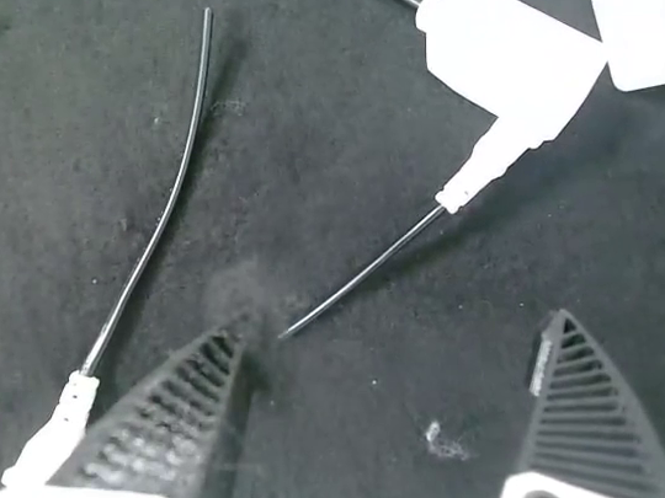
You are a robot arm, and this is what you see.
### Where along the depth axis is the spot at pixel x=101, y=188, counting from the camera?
The distance between the lens and the spot at pixel x=101, y=188 is 19.3 centimeters.

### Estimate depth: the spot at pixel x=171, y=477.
The depth of the spot at pixel x=171, y=477 is 8.4 centimeters.

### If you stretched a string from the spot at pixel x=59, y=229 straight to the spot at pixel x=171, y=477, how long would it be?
Straight-line distance, the spot at pixel x=59, y=229 to the spot at pixel x=171, y=477: 13.7 centimeters.

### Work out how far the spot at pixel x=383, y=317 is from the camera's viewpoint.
The range from the camera to the spot at pixel x=383, y=317 is 17.3 centimeters.

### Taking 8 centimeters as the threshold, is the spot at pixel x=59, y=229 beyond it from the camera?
Yes.

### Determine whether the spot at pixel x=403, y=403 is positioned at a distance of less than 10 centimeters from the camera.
No.

